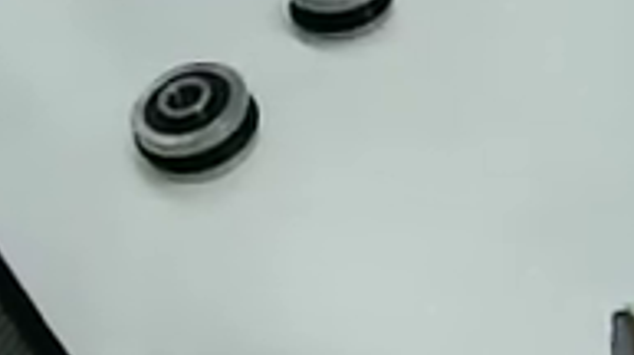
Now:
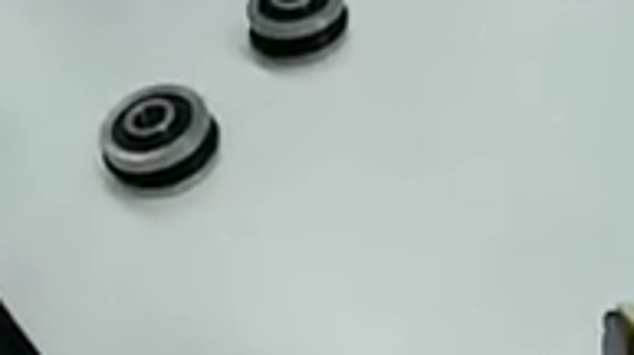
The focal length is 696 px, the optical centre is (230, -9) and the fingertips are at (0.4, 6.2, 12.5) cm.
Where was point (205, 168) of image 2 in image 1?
[243, 151]
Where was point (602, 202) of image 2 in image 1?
out of view
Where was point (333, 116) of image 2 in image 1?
[376, 94]
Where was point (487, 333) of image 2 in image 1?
[529, 326]
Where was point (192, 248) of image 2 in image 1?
[227, 232]
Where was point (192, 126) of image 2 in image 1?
[229, 107]
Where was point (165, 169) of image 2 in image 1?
[200, 153]
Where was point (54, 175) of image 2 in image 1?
[84, 158]
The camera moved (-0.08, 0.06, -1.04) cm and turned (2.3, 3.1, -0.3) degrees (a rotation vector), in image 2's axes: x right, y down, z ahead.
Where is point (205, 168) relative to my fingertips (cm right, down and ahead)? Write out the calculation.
Match in image 1: (243, 151)
Lens distortion: too large to triangulate
Depth ≈ 24.9 cm
Right of the camera ≈ -0.9 cm
Down from the camera ≈ 6.5 cm
From the fingertips = (right, down, depth) − fingertips = (-0.9, 6.5, 24.9) − (0.4, 6.2, 12.5) = (-1.3, 0.3, 12.4) cm
Between the fingers? no
